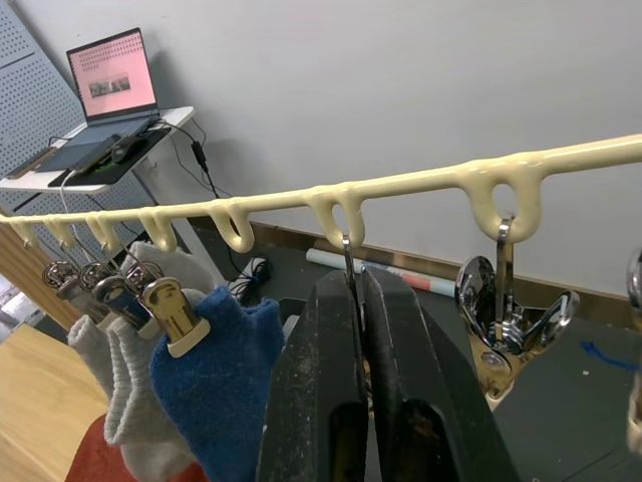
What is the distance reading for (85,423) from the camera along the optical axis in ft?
1.204

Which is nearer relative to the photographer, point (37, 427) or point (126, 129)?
point (37, 427)

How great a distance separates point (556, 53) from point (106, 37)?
1172mm

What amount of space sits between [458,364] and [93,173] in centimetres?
102.8

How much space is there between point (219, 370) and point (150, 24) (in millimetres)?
1153

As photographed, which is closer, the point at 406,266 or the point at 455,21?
the point at 455,21

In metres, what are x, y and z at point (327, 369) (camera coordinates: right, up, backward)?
(0.001, -0.021, -0.062)

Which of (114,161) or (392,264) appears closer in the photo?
(114,161)

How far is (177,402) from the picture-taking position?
142 mm

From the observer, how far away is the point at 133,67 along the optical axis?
1.037 m

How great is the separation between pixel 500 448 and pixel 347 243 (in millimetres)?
60

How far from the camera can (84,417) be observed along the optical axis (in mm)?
372

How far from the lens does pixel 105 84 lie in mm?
1102

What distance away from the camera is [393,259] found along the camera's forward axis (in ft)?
3.844

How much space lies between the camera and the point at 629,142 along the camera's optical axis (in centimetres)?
6.7

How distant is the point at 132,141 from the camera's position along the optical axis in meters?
0.945

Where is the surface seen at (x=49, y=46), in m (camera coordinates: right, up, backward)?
(-0.914, 0.648, -1.308)
